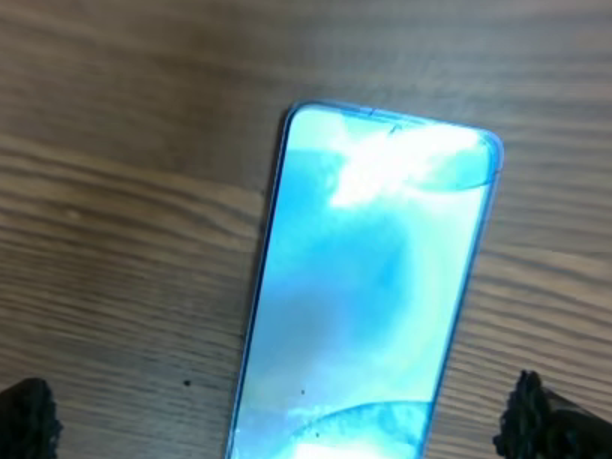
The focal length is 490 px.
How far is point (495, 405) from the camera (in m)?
0.195
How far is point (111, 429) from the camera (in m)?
0.196
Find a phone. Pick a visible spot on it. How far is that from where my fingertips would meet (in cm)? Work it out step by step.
Where the fingertips would meet: pixel (284, 407), depth ≈ 9.5 cm
Phone: pixel (386, 174), depth ≈ 16.9 cm
Ahead = object depth − fingertip depth = 16.9 − 9.5 = 7.4 cm
Right of the fingertips ≈ 3.4 cm
Down from the fingertips ≈ -5.5 cm
Distance = √(ahead² + right² + down²) = √(7.4² + 3.4² + (-5.5)²) = 9.8 cm
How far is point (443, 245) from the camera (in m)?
0.173
